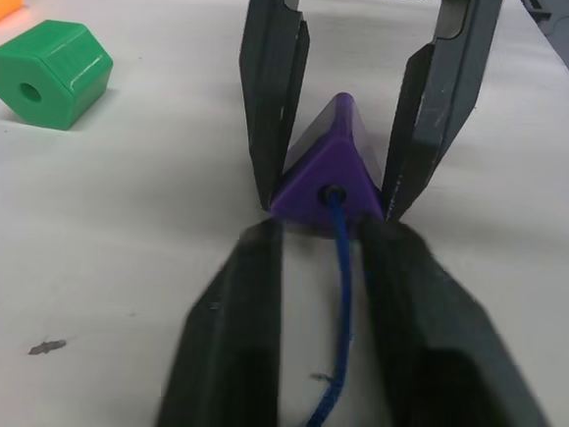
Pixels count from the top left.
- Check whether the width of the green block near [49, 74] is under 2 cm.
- No
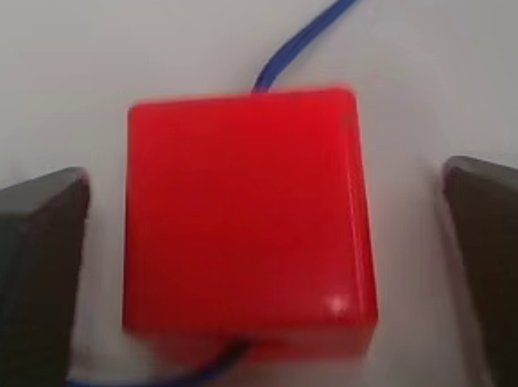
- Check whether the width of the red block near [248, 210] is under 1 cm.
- No
